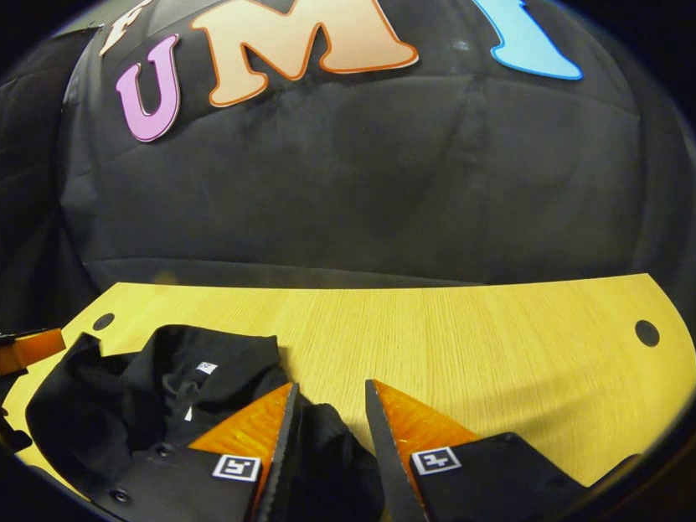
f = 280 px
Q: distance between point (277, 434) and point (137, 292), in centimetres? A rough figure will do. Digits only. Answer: 52
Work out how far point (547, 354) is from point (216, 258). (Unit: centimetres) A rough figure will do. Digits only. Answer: 63
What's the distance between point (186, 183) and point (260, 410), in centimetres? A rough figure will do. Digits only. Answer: 57
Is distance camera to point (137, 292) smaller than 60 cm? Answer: Yes
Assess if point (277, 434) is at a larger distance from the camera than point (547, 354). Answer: No
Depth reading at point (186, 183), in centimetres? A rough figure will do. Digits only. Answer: 50
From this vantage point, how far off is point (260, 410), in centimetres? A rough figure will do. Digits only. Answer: 10
